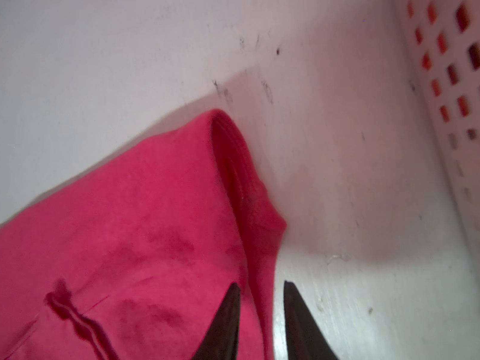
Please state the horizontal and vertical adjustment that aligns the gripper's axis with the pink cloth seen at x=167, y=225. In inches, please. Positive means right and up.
(-2.1, 0.4)
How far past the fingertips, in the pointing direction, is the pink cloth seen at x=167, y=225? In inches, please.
1.3
